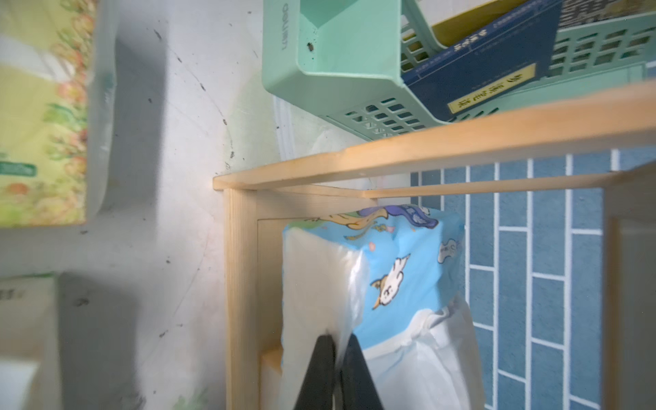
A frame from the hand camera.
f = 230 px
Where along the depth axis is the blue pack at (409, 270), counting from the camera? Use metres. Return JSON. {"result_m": 0.125}
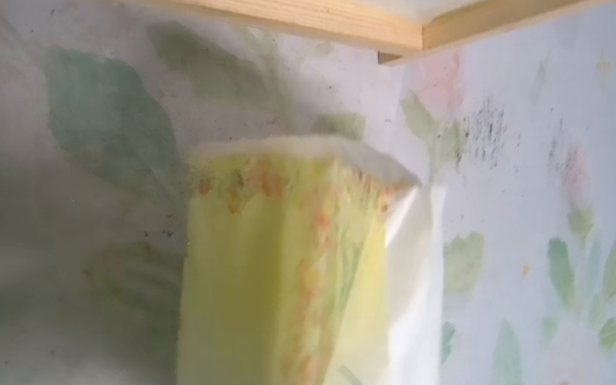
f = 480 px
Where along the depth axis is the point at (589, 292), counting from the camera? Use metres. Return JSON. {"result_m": 0.347}
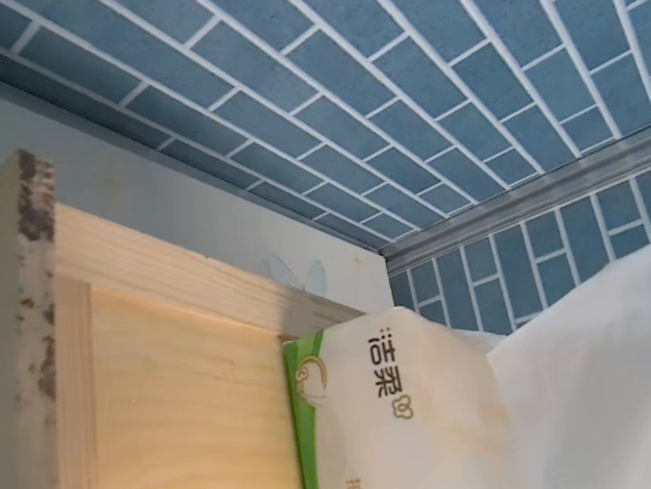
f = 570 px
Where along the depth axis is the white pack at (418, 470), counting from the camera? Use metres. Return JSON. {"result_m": 0.156}
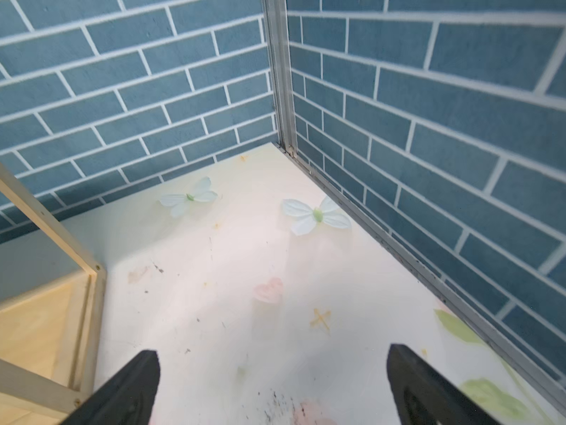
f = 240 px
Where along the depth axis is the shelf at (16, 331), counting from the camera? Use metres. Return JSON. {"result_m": 0.257}
